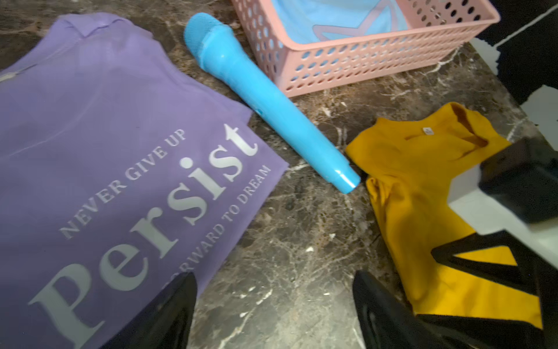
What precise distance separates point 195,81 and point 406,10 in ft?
1.240

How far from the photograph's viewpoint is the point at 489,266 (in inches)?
6.35

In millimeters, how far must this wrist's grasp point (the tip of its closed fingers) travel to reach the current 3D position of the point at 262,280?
97

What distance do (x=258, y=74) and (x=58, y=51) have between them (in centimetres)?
19.4

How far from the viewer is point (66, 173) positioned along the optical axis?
157 mm

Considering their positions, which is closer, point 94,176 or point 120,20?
point 94,176

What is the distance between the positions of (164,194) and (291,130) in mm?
130

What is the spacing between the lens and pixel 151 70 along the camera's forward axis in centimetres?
19.9

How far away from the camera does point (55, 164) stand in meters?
0.157

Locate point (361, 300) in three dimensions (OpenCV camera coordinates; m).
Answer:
(0.040, 0.056, 0.090)

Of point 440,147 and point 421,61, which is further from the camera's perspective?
point 421,61

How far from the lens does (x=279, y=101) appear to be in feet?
0.658

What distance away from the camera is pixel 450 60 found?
36.2 cm

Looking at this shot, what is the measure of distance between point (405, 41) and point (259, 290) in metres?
0.303

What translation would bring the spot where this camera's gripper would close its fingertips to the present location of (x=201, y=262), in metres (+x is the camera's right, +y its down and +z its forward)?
(-0.060, 0.021, 0.065)

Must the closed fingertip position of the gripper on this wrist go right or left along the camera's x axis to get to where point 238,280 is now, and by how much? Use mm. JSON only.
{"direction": "left", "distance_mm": 32}

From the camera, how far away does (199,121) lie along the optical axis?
198 mm

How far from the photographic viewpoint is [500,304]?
199 mm

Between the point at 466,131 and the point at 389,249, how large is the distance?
8.51 inches

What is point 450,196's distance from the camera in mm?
122

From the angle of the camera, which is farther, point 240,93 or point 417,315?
point 240,93

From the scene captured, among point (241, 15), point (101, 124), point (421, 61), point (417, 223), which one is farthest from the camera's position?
point (421, 61)

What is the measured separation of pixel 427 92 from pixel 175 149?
0.384 meters

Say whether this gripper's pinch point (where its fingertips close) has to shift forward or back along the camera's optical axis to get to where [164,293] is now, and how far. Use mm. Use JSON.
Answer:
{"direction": "back", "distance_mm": 17}

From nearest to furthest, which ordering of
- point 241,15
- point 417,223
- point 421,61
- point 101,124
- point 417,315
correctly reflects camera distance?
point 417,315
point 101,124
point 417,223
point 241,15
point 421,61

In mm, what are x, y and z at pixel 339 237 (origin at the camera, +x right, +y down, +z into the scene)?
(71, 68, 211)

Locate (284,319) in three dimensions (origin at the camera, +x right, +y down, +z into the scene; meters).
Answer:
(0.009, 0.125, 0.175)
